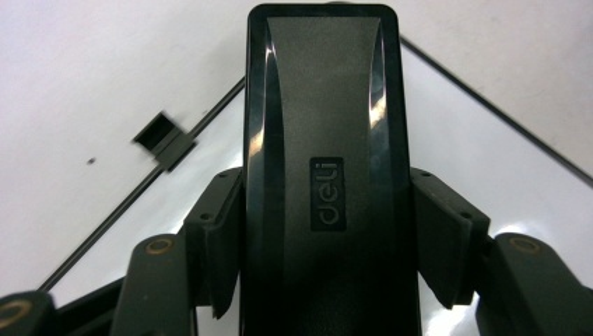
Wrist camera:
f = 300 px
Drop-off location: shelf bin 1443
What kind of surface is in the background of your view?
The background is a pale, whitish surface that is shiny in places.
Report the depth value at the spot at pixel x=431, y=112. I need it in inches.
4.9 inches
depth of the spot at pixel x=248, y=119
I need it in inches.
3.3 inches
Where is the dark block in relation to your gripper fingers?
It is between your two gripper fingers.
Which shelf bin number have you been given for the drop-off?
The drop-off is shelf bin 1443.
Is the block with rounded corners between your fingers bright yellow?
No, it's black.
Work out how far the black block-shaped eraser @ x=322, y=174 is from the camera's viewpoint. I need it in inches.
3.2 inches
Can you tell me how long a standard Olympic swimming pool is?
50 metres
